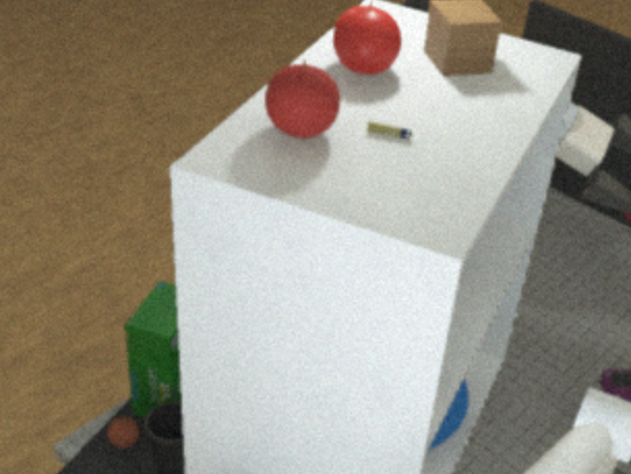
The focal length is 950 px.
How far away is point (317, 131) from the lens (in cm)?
91.1

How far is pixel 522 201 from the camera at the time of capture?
1261 mm

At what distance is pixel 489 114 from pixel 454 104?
1.56 inches

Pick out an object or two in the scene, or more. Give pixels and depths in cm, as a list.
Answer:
- cup (162,450): 116.5 cm

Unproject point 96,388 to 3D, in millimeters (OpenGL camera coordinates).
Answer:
(-561, -390, -2495)

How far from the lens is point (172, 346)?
3.990ft

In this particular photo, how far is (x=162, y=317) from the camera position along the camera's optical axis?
1229 millimetres

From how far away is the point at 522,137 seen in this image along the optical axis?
0.966 meters

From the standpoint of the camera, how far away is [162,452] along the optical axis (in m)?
1.168

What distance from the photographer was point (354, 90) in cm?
102.2

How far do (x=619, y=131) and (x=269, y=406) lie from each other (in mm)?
675

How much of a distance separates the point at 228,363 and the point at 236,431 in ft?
0.329

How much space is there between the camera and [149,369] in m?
1.247

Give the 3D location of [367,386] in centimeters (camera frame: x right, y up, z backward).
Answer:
(5.0, -14.5, -92.1)
